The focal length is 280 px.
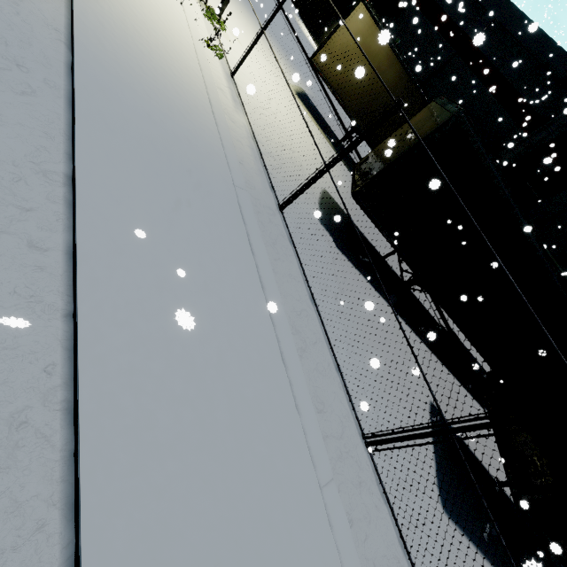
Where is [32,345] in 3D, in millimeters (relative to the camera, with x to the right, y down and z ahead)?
(-2082, 510, 2350)

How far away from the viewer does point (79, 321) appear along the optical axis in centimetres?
254

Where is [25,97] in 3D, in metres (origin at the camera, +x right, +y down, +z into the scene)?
(-3.04, -2.18, 3.34)

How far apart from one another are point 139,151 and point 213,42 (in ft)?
23.3

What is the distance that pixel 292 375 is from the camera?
13.4 feet

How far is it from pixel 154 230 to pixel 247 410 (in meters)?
2.50

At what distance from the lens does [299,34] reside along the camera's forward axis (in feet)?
73.8

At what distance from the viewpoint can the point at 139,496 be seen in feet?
7.48

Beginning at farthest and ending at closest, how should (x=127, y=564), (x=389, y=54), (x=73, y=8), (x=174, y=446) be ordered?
(x=389, y=54)
(x=73, y=8)
(x=174, y=446)
(x=127, y=564)

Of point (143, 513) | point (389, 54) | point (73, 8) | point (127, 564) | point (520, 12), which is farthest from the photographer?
point (520, 12)

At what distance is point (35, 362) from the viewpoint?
7.57 feet

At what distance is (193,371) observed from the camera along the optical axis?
3.09m

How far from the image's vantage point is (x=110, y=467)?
7.31 ft

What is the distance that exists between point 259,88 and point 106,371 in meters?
10.4

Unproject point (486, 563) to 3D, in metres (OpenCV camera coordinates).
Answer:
(4.41, 6.08, 6.15)

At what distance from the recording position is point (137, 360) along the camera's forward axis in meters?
2.75

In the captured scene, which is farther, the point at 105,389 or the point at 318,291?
the point at 318,291

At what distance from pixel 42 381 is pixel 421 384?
8.57 m

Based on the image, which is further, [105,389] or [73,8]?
[73,8]

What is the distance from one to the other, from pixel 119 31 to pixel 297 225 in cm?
486

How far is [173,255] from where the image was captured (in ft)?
11.8

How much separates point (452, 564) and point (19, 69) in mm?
10219
